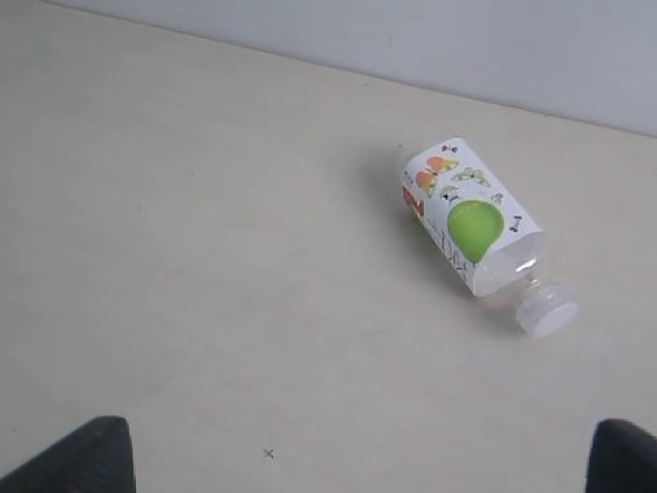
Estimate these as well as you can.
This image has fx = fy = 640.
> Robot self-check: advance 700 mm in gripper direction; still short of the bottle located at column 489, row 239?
no
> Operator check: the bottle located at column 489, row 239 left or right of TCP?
right
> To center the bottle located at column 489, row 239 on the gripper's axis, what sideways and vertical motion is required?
right: 98 mm, then down: 58 mm
